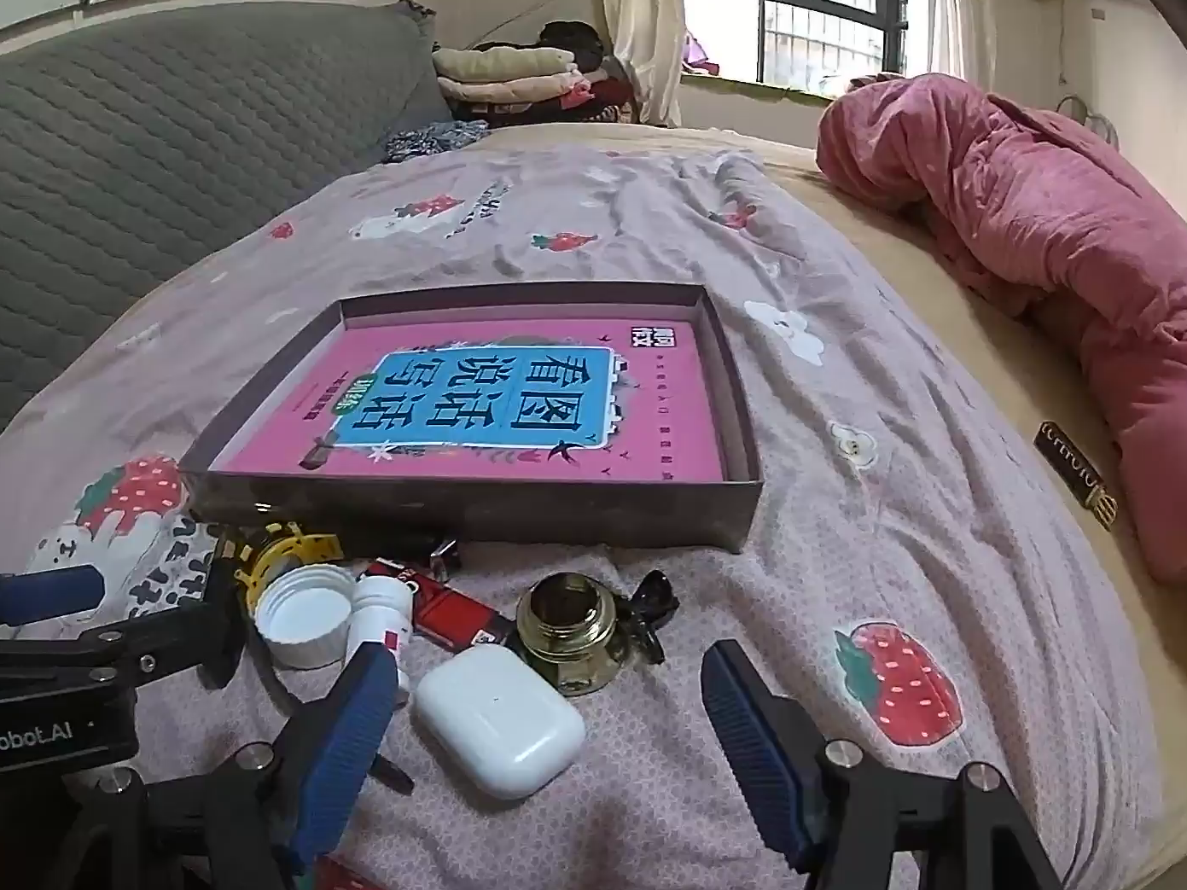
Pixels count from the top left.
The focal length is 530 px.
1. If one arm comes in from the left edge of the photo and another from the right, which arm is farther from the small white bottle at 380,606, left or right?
right
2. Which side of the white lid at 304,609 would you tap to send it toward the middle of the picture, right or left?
left
